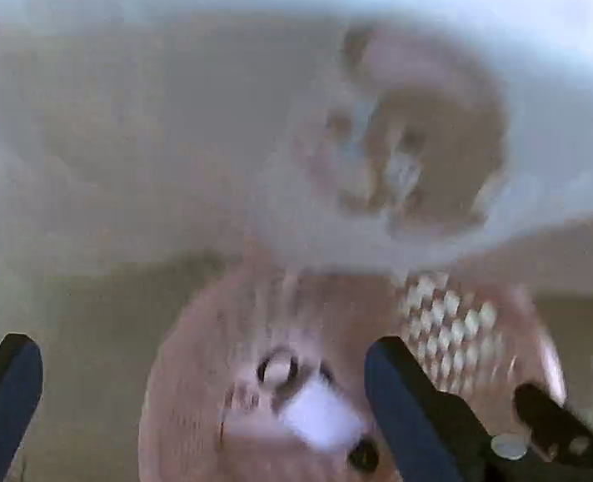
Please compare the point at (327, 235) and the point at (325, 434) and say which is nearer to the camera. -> the point at (327, 235)
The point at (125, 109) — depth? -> 4.5 inches
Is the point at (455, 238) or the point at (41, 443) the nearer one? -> the point at (455, 238)
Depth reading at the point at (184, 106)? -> 4.3 inches
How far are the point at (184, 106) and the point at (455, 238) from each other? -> 3.7 inches
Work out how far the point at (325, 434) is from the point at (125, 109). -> 15.9 inches
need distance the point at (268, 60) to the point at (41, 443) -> 18.0 inches
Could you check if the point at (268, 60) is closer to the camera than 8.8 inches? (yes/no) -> yes
